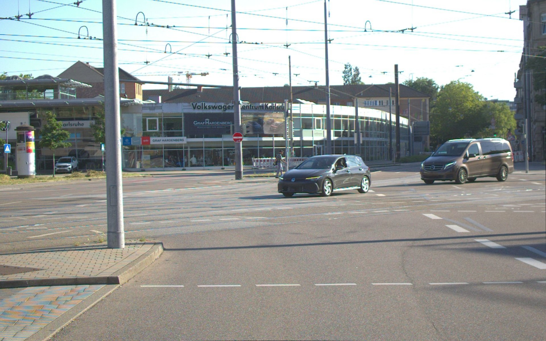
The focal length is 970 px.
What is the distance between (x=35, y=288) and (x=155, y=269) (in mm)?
2220

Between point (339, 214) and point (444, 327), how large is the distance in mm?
14929

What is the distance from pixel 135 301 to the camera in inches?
412

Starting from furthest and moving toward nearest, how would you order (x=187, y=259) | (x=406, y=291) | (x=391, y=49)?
(x=391, y=49)
(x=187, y=259)
(x=406, y=291)

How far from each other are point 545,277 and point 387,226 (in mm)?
7855

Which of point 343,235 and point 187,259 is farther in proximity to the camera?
point 343,235

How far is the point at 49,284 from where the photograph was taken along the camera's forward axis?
37.1 feet

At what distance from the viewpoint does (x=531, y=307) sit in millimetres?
10144

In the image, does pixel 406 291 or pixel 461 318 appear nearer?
pixel 461 318

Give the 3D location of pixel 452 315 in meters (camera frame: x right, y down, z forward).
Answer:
(1.79, 1.46, 9.66)

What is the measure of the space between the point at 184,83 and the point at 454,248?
137 feet

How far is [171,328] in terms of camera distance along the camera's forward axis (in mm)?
8845

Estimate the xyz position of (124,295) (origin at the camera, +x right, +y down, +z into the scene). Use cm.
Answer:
(-162, 141, 1074)

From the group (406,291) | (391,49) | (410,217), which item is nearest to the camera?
(406,291)

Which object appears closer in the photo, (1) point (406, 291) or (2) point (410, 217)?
(1) point (406, 291)

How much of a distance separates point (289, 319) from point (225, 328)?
0.83 meters

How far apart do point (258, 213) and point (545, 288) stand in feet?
45.5

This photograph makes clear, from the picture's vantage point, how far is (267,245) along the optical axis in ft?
54.8

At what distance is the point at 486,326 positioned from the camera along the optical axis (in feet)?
29.7

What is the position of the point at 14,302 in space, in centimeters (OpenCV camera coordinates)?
(-269, 141, 1022)

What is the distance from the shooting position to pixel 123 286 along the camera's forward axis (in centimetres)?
1140

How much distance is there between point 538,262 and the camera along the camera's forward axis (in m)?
14.5

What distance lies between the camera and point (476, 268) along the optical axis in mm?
13768
